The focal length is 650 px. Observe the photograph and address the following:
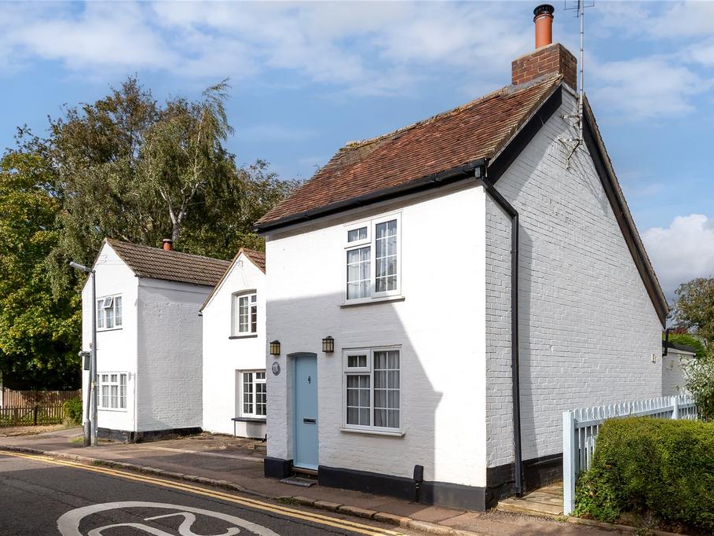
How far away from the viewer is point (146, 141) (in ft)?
114

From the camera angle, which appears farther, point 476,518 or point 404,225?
point 404,225

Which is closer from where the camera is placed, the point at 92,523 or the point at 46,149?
the point at 92,523

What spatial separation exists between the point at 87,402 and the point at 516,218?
19.1 m

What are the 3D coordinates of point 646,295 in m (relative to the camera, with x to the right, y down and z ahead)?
(7.13, 0.67, 15.80)

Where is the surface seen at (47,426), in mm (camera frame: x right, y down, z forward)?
(-14507, 7422, 30758)

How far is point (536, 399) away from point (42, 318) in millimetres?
28800

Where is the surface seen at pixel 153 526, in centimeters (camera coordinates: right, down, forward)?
(-302, 385, 971)

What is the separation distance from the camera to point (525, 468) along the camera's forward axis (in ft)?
35.8

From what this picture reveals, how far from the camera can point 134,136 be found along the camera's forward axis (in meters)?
40.3

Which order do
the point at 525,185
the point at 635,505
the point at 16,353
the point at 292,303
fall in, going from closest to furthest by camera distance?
the point at 635,505, the point at 525,185, the point at 292,303, the point at 16,353

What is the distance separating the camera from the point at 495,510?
10.0 metres

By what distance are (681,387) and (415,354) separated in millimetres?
9453

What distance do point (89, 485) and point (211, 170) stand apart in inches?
871

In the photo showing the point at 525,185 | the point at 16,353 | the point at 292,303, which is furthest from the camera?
the point at 16,353

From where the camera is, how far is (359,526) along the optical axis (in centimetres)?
972

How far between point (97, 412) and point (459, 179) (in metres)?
19.7

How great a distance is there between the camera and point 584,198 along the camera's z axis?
13536 millimetres

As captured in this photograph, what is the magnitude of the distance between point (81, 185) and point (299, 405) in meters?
24.9

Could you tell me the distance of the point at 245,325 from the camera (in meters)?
23.1

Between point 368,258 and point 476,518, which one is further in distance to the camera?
point 368,258

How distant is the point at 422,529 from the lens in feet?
31.1

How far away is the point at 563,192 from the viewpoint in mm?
12855
